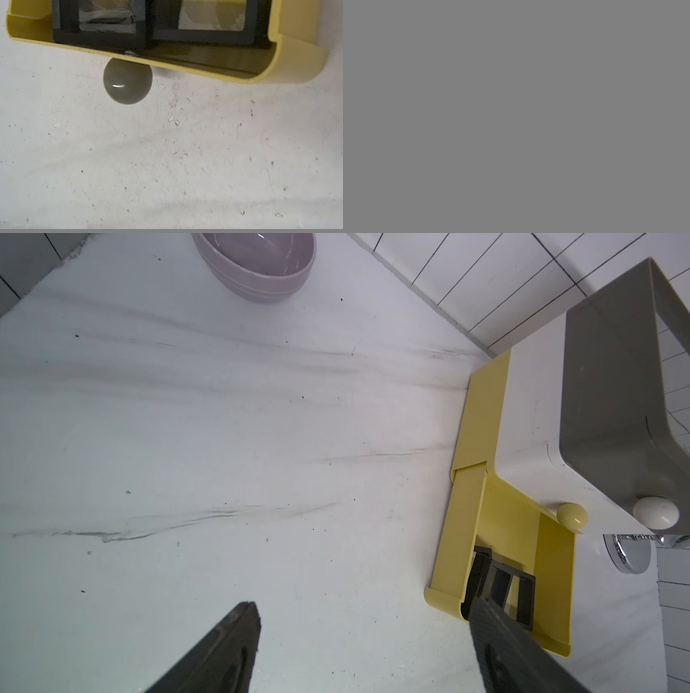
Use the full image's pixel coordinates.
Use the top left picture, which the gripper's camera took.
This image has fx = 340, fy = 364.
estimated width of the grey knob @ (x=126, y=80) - 1.1 inches
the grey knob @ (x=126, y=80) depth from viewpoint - 7.5 inches
